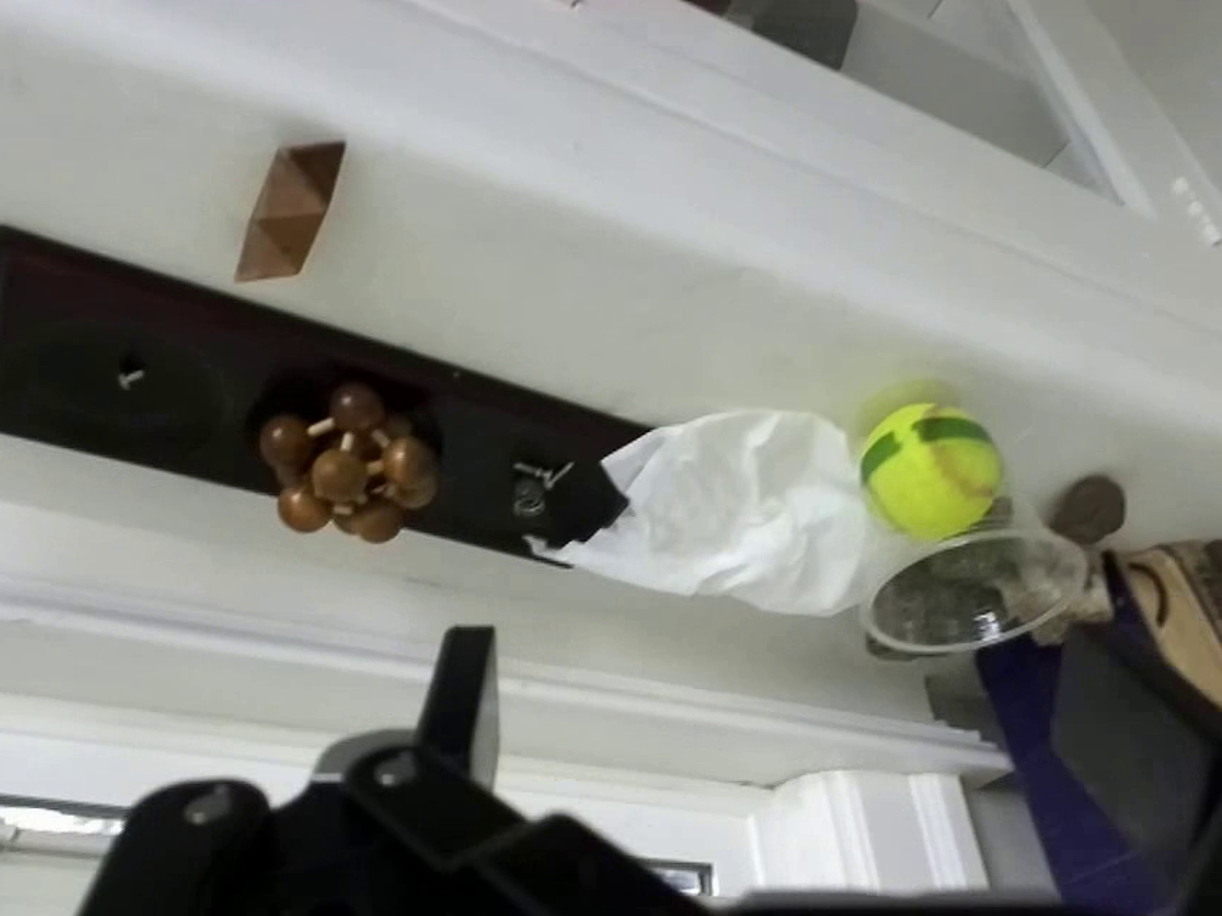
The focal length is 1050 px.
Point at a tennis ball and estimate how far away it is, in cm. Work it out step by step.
Pixel: (929, 465)
Opposite edges: (875, 427), (985, 517)
Size in pixels = sqrt((985 - 875)**2 + (517 - 427)**2) = 142 px
Real size ~ 6.5 cm
Depth = focal length * real size / size in pixels = 1050 * 6.5 / 142 = 48.1 cm
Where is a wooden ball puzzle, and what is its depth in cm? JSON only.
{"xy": [348, 465], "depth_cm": 44.6}
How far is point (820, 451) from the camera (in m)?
0.53
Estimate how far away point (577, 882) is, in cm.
8.9
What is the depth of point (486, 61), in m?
0.43
